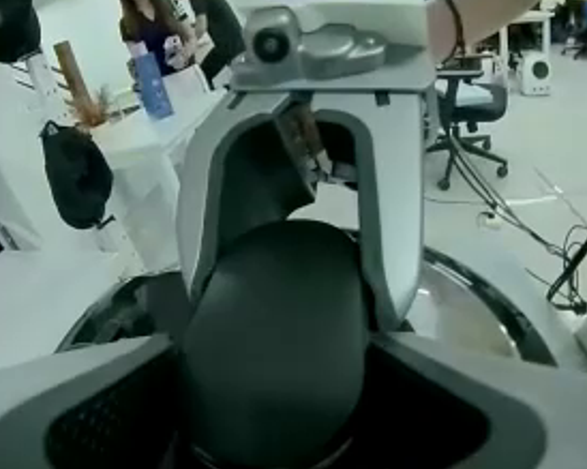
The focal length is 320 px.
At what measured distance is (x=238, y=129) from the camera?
144mm

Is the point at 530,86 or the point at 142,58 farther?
the point at 530,86

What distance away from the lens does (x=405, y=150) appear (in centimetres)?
11.8

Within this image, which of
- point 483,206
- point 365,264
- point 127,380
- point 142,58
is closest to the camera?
point 127,380

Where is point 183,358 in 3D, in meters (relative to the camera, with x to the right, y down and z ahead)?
(-0.035, 0.041, 0.101)

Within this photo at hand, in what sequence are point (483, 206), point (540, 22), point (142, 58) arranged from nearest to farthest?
point (142, 58) → point (483, 206) → point (540, 22)

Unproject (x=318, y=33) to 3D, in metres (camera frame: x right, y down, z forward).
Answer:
(0.013, -0.092, 0.131)

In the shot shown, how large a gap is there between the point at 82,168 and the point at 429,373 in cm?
73.3

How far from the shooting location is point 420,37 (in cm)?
12.3

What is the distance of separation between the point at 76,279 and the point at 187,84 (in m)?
1.361

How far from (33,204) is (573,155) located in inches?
112.92

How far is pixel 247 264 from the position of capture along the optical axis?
0.399 feet

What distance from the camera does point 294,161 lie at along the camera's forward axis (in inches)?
6.91

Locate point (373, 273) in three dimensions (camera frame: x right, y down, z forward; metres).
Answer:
(0.026, 0.013, 0.104)

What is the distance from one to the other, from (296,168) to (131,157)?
1.147 meters

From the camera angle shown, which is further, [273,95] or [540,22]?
[540,22]

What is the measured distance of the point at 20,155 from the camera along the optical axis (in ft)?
2.760

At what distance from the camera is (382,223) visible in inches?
4.34

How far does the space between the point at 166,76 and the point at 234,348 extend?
1932mm

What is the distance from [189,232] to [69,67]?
417.7cm

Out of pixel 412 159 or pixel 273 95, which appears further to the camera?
pixel 273 95

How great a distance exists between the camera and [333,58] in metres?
0.129

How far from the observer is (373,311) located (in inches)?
4.04
